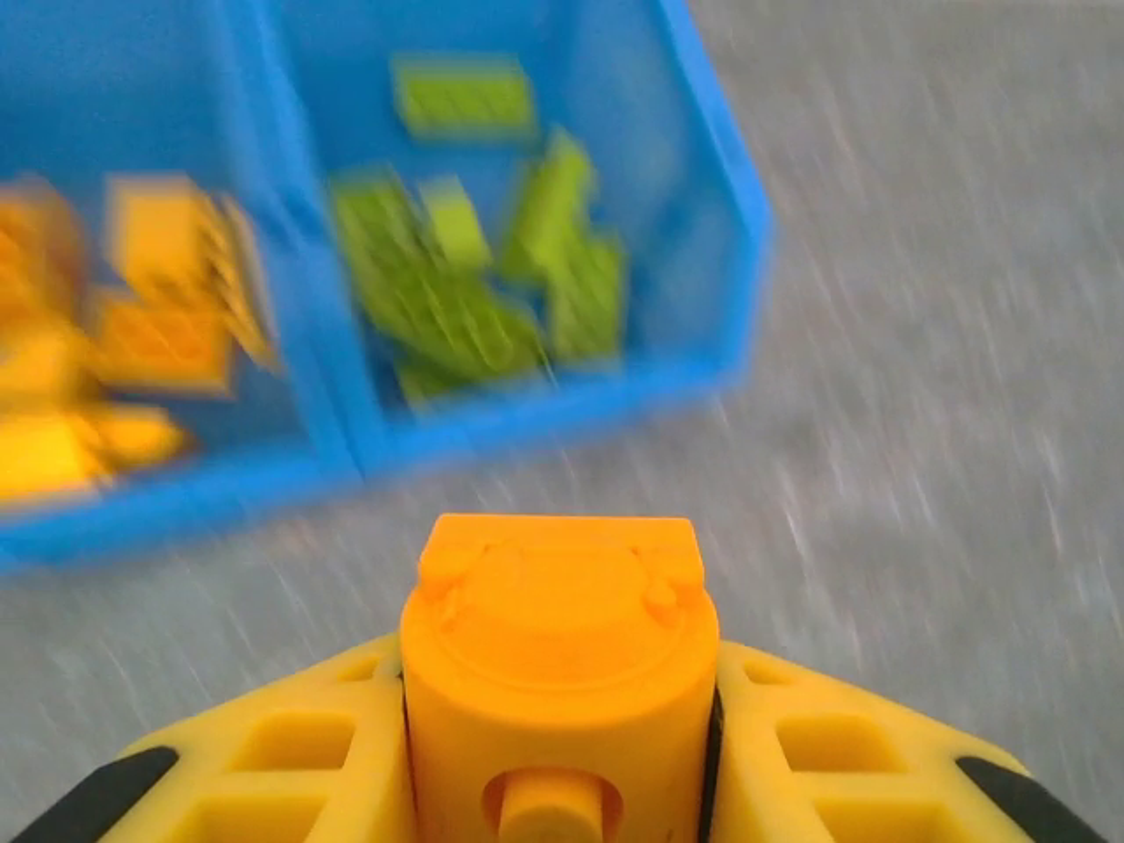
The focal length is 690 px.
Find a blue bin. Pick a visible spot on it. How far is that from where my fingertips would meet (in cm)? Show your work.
Where the fingertips would meet: pixel (562, 678), depth ≈ 9.4 cm
Blue bin: pixel (619, 69), depth ≈ 29.1 cm
Forward = object depth - fingertip depth = 29.1 - 9.4 = 19.7 cm
Right of the fingertips ≈ 2.7 cm
Down from the fingertips ≈ -18.4 cm
Straight-line distance = √(forward² + right² + down²) = √(19.7² + 2.7² + (-18.4)²) = 27.1 cm
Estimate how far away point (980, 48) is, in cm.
42.3
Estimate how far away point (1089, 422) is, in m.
0.360
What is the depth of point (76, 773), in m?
0.254
